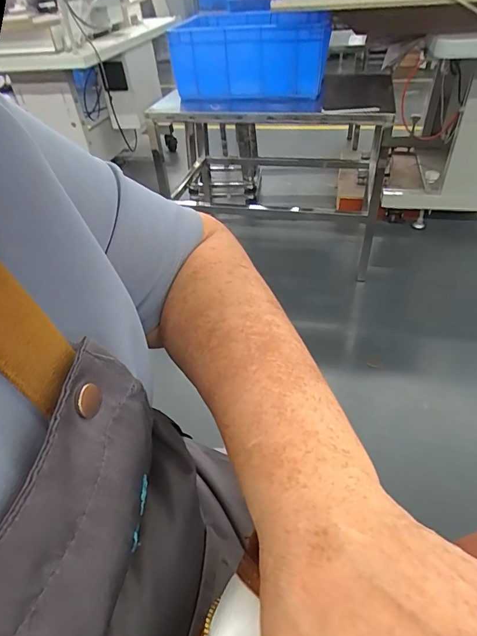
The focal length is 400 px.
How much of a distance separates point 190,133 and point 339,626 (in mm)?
2019

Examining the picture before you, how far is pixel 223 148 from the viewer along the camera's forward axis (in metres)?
2.32

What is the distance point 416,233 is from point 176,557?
191.6 centimetres

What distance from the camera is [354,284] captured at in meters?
1.66

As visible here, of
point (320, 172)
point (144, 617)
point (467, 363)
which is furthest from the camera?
point (320, 172)

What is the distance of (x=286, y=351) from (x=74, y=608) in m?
0.14

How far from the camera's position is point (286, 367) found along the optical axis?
20.0cm

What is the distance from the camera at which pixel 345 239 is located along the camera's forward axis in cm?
189.9

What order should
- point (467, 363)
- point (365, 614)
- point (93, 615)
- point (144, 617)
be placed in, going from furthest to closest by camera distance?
1. point (467, 363)
2. point (144, 617)
3. point (93, 615)
4. point (365, 614)

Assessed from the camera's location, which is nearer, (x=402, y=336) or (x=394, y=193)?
(x=402, y=336)

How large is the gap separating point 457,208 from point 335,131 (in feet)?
3.52

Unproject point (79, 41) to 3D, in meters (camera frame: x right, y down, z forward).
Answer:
(-0.561, -0.976, 1.449)

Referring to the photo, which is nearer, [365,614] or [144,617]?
[365,614]

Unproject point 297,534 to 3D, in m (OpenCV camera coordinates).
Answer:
(0.021, 0.076, 0.139)

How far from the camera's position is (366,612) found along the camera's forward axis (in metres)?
0.12

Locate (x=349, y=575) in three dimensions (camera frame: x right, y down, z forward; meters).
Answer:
(0.035, 0.082, 0.125)

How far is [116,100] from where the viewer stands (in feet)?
5.75

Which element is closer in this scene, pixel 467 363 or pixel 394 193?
pixel 467 363

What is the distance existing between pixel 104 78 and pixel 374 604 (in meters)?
1.96

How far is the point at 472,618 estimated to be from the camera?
0.11 m

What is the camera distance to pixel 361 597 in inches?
4.72

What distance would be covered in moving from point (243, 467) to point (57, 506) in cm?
7.2

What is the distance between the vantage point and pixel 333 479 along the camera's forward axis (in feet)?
0.51
